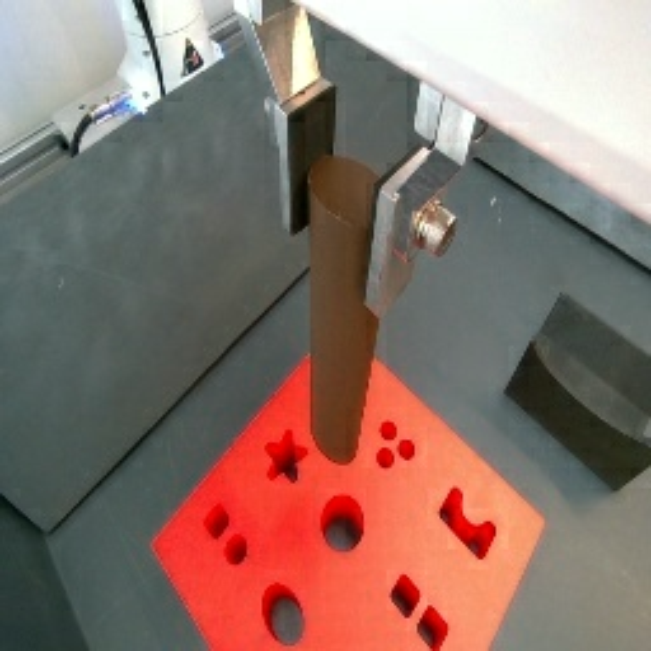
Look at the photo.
Checking: how far is the red block seen at (x=344, y=522) from my camera right now?
Somewhere near 14.6 inches.
Who is nearer to the camera, point (x=151, y=268) or point (x=125, y=87)?
Point (x=151, y=268), by the look of it.
Determine whether point (x=87, y=520) is located at a distance greater than 31 inches from the camera. Write 1 for yes and 0 for no.
0
Quick one: depth of point (x=316, y=293)?
6.7 inches or so.
How far is the red block seen at (x=344, y=522) to point (x=316, y=293)?
About 9.8 inches, straight-line.
Would you say point (x=565, y=499) lies more than 21 inches from where the camera is? Write 1 for yes and 0 for no.
0
Tell me how far into the scene point (x=484, y=359) sits, measured from the camera.
Its depth is about 17.7 inches.
